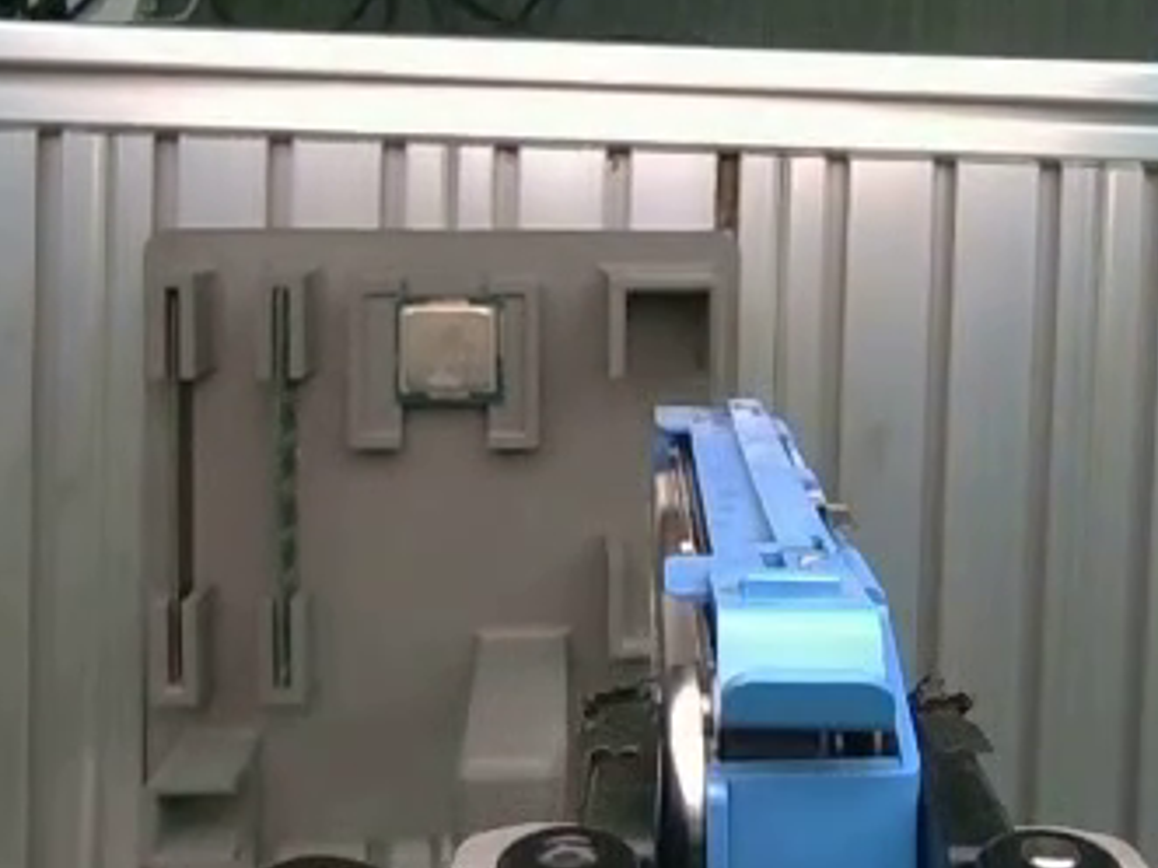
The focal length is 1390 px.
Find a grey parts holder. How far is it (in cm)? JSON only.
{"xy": [400, 425], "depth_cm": 48.0}
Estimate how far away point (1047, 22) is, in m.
1.378
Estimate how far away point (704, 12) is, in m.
1.345
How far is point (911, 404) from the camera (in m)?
0.511
